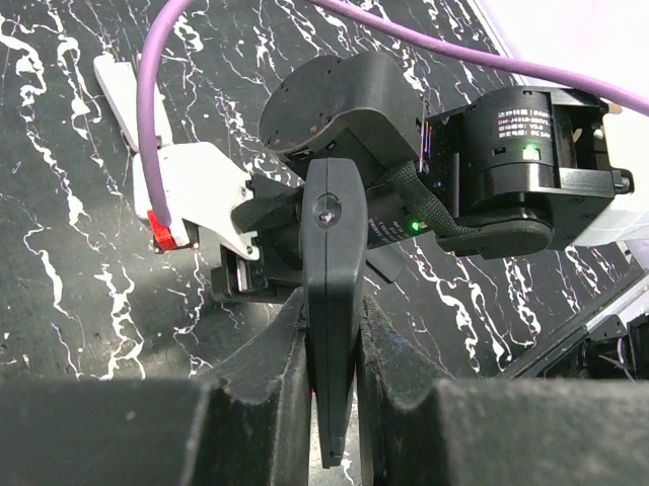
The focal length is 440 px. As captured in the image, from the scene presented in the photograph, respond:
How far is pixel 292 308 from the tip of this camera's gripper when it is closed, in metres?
0.03

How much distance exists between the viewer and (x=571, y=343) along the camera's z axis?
58.0 centimetres

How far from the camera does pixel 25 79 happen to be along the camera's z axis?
1.402 feet

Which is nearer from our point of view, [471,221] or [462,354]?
[471,221]

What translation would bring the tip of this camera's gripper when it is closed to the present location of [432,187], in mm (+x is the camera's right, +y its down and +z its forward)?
(51, -47, 71)

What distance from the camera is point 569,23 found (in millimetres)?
725

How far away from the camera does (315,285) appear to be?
0.08 m

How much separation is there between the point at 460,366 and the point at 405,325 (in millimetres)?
85

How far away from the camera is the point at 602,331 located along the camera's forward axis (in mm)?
607

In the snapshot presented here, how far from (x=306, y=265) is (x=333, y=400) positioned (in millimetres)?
42

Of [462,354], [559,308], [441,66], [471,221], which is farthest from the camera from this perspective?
[441,66]

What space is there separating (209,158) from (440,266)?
366mm

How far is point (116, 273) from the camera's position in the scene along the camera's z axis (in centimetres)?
39.6

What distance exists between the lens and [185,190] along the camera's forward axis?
0.780 feet

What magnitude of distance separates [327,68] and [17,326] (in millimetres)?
323

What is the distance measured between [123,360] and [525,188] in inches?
13.34

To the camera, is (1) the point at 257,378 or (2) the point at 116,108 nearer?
(1) the point at 257,378

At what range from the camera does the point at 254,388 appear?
71 millimetres

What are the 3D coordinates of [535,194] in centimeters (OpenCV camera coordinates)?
(9.9, -2.2, 20.0)

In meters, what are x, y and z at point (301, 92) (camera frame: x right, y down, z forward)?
(-0.011, -0.071, 0.209)

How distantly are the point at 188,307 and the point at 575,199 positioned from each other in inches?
13.03

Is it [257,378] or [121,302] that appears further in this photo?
[121,302]

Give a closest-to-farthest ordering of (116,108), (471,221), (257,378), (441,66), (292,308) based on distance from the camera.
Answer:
(257,378), (292,308), (471,221), (116,108), (441,66)

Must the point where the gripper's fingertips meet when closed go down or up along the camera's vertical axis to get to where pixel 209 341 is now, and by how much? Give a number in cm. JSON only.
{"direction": "down", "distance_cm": 7.2}

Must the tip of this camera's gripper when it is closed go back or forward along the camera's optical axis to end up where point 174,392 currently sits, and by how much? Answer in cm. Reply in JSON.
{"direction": "back", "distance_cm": 11.5}

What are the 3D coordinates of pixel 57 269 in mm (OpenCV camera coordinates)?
(-227, 23, 379)

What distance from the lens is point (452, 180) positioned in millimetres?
234
